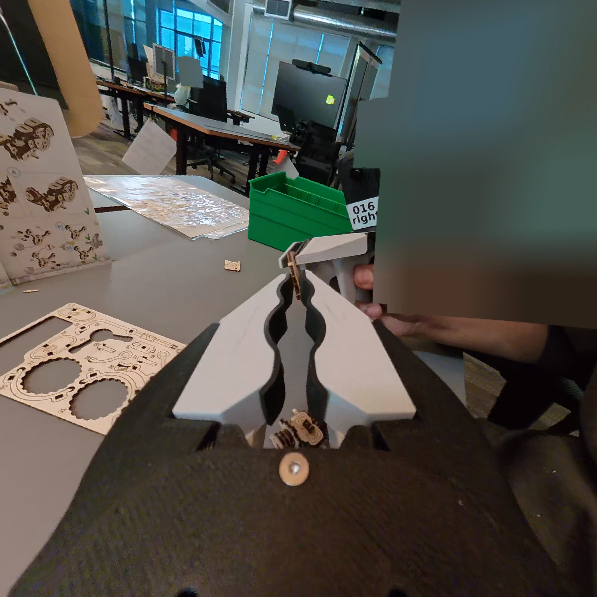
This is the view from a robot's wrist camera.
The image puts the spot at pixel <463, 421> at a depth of 6.3 centimetres.
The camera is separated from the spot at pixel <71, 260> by 27.8 centimetres.
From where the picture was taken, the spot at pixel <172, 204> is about 50.6 centimetres away.
